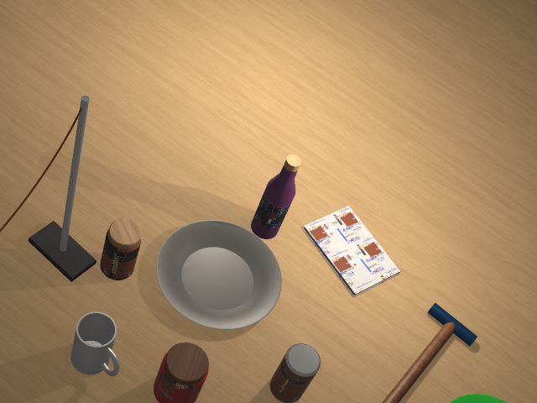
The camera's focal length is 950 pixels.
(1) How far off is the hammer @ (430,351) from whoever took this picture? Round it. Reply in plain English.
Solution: About 1.9 metres.
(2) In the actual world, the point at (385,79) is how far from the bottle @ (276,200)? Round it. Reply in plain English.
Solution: Straight line: 0.6 metres.
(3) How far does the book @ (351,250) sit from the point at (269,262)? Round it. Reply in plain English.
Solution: Estimated: 0.2 metres.
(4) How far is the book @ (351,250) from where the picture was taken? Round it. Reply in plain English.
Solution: I'd say 2.0 metres.
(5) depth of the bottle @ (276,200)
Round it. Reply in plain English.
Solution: The bottle @ (276,200) sits about 1.9 metres away.
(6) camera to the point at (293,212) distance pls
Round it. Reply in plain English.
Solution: 2.0 metres, roughly.
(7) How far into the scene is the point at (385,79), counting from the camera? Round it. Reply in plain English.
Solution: I'd estimate 2.4 metres.
